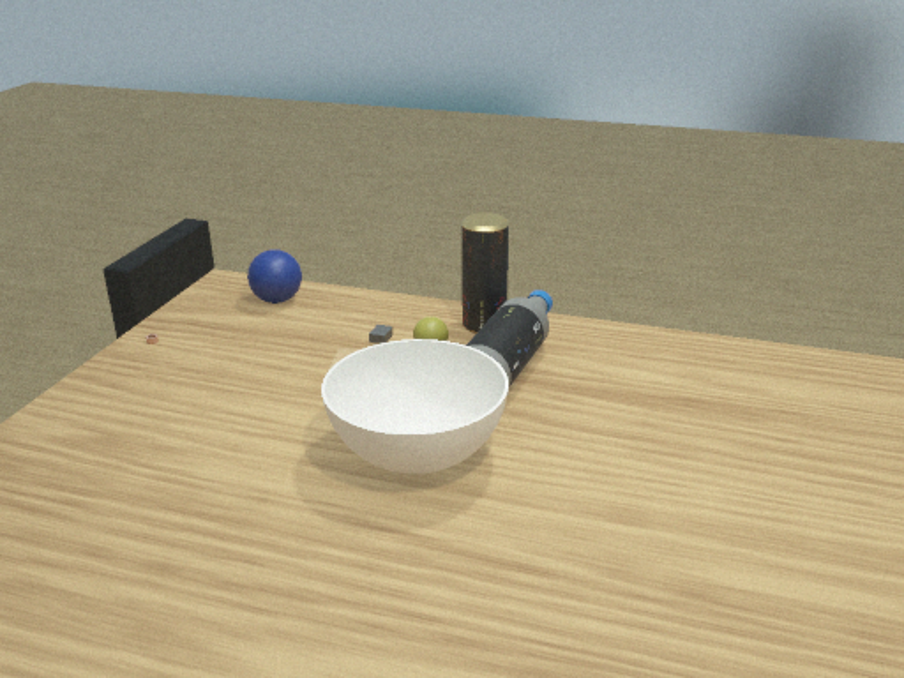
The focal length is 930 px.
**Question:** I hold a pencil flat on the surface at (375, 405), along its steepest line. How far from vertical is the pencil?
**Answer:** 40°.

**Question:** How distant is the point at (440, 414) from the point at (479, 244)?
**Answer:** 22 cm.

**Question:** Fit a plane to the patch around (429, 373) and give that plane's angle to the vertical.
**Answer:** 25°.

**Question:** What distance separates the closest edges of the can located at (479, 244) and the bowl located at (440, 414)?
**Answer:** 15 cm.

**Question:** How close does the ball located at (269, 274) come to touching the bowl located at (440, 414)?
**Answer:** 27 cm.

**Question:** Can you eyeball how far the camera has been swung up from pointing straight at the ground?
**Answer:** 62°.

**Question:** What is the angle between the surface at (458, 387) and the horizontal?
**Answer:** 59°.

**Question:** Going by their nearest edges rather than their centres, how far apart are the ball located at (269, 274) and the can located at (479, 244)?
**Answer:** 21 cm.

